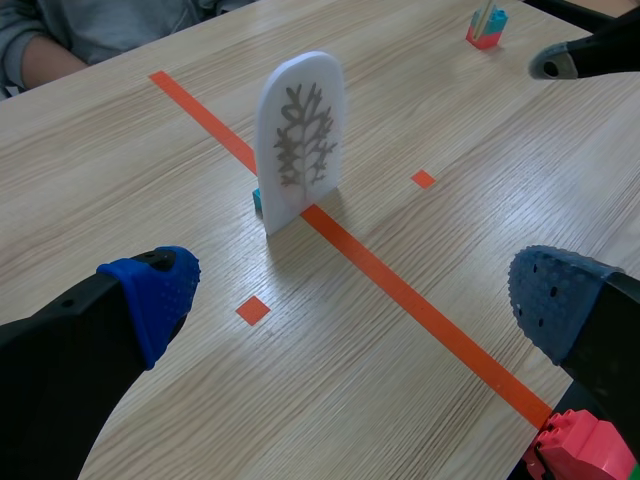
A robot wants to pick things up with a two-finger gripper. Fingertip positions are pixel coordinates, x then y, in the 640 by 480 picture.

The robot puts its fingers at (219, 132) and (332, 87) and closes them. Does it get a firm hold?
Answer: No

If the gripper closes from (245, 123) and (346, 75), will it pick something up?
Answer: Yes

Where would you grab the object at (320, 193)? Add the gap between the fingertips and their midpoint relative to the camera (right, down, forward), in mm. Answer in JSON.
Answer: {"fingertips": [[244, 123], [350, 78]], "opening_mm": 89, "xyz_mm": [-16, -104, 272]}

